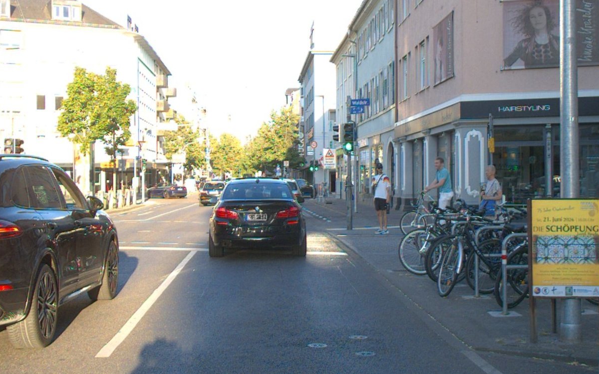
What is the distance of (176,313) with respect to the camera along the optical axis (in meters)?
9.20

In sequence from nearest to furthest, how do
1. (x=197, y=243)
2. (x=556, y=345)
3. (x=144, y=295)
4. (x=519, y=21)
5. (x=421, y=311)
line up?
(x=556, y=345)
(x=421, y=311)
(x=144, y=295)
(x=197, y=243)
(x=519, y=21)

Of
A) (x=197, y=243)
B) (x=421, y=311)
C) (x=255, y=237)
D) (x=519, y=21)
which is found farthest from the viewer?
(x=519, y=21)

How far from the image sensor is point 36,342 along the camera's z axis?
683cm

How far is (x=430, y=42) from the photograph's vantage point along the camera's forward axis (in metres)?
31.1

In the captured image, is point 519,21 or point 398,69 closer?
point 519,21

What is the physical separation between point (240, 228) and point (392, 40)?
27043 millimetres

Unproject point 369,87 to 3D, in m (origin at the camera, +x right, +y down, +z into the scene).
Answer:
(4.12, -5.60, 47.43)

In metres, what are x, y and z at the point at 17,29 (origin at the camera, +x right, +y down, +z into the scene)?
(-27.79, -14.79, 78.74)

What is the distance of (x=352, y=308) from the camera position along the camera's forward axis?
9543 mm

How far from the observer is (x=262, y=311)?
9264 millimetres

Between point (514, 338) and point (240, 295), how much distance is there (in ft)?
13.4

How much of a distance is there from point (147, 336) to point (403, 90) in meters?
30.5

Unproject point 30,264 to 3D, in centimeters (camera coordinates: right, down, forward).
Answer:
(-221, 61, 661)

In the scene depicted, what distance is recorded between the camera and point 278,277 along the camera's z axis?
40.6 ft

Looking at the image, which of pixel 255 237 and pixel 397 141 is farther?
pixel 397 141

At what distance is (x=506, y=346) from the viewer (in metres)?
7.26

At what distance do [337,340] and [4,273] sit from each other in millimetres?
3084

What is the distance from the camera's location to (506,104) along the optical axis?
84.5 feet

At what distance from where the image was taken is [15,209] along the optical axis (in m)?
6.95

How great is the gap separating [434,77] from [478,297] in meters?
21.3

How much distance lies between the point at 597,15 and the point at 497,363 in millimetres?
20425
